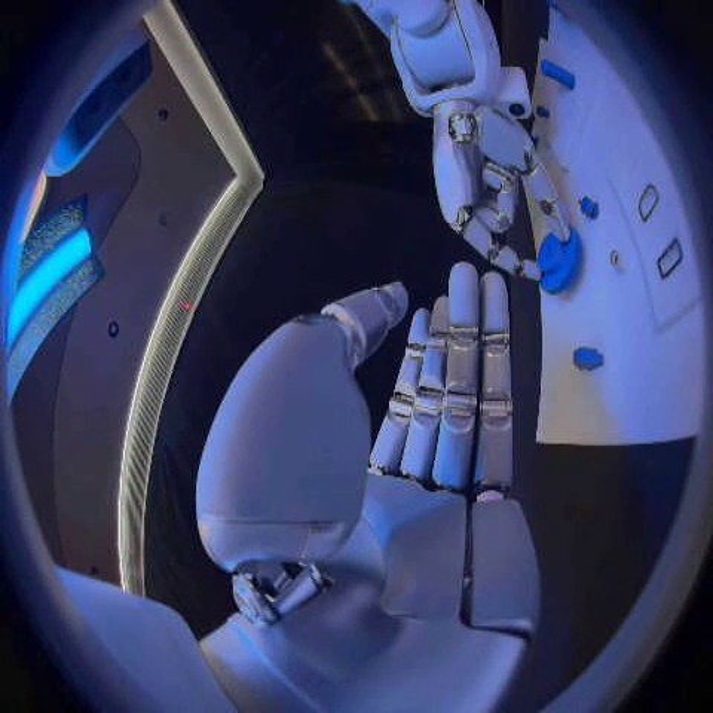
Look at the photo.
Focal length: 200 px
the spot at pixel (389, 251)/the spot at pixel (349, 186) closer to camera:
The spot at pixel (389, 251)
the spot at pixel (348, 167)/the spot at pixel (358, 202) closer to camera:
The spot at pixel (358, 202)
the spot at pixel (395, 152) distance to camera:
37.5 inches
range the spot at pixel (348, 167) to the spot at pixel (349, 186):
7.8 inches
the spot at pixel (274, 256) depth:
40.0 inches
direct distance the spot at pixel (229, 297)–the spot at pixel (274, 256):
13.6 inches
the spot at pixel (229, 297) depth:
40.8 inches
